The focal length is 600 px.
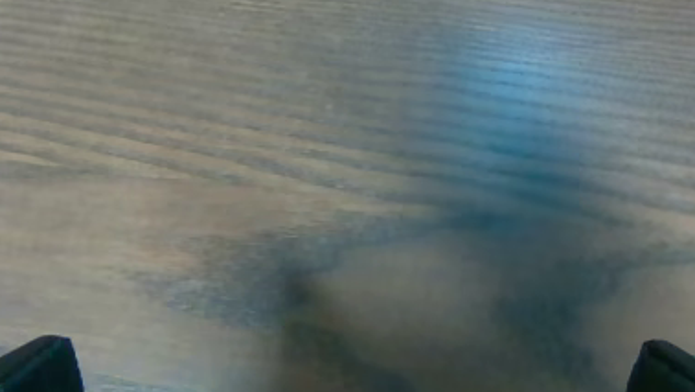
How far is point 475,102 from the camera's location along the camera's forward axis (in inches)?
8.83

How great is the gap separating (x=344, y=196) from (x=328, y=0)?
88 millimetres

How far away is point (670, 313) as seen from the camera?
0.630 ft

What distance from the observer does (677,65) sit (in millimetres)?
226

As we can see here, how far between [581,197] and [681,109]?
0.055m

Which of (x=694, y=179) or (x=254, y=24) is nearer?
(x=694, y=179)

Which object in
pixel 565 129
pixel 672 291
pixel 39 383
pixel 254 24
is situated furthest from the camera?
pixel 254 24

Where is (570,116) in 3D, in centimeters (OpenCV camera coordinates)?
(8.3, -2.9, 22.0)

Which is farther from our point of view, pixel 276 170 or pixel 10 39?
pixel 10 39

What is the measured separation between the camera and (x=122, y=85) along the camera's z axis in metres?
0.234

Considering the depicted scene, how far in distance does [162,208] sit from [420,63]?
111 mm

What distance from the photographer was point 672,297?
0.636 ft

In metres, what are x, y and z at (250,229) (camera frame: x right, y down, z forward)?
(-0.034, 0.011, 0.209)

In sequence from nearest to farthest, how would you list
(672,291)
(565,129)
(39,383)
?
(39,383), (672,291), (565,129)

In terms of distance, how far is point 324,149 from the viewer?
0.219 m

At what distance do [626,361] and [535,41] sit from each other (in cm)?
12.2

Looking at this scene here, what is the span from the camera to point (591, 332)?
0.627 feet

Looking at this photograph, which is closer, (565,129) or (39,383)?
(39,383)

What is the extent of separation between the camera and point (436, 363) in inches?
7.46

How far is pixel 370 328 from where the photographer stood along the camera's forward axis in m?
0.195

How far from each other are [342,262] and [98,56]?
0.133 m

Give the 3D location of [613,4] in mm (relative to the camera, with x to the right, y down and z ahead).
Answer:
(108, -78, 238)

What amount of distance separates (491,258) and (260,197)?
0.271 ft
